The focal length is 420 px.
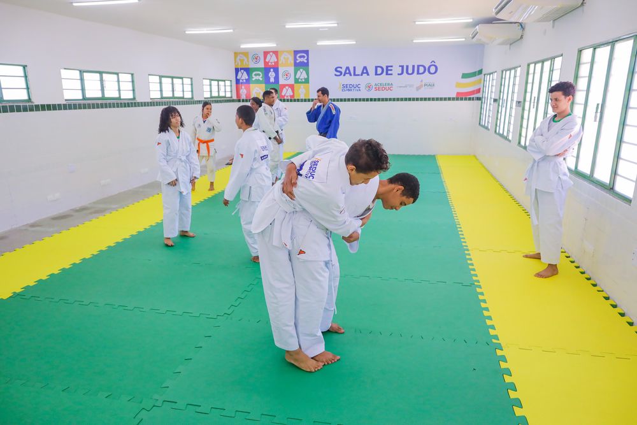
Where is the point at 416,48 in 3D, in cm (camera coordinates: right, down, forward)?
(277, -464, 1196)

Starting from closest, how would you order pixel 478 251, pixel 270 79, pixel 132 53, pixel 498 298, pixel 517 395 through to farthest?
pixel 517 395 < pixel 498 298 < pixel 478 251 < pixel 132 53 < pixel 270 79

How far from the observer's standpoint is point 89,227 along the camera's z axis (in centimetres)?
580

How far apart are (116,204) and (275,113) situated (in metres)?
3.09

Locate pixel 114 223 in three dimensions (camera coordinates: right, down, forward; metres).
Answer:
(-2.89, 0.15, 6.00)

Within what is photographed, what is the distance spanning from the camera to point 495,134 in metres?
9.41

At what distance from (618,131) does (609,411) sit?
2.63 meters

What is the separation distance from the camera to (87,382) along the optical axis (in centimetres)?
268

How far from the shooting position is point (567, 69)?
5.14 m

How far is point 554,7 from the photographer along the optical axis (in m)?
4.81

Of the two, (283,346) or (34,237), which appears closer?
(283,346)

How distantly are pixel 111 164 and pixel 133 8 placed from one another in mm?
2789

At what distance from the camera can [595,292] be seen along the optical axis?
12.7 feet

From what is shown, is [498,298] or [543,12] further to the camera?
[543,12]

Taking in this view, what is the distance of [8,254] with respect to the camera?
4.84 meters

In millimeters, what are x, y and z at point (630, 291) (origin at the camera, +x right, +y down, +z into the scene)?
(2545, 643, 3441)

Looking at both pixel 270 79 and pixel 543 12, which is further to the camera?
pixel 270 79

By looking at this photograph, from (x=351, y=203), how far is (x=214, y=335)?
60.7 inches

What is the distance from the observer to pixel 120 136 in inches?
312

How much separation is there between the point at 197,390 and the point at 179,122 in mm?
3258

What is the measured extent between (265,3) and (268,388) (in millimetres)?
5360

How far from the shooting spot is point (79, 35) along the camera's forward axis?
6.95 meters

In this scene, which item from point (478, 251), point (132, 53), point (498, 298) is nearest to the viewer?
point (498, 298)
